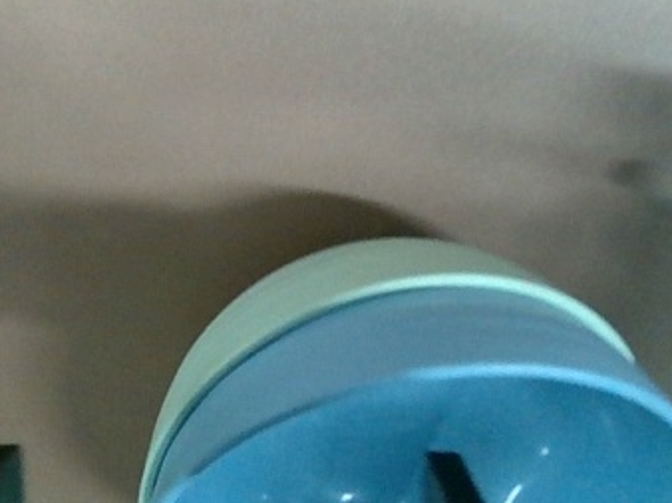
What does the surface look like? Plain, greyish-beige and smooth
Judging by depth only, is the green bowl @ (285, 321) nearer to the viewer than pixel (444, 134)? Yep
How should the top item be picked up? Grip it by its exposed rim and lift straight up gently so that whatever is beneath it isn't dragged along.
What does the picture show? A blurry close-up of a blue bowl nested in a pale green one on a plain greyish-beige surface, with shadows around them.
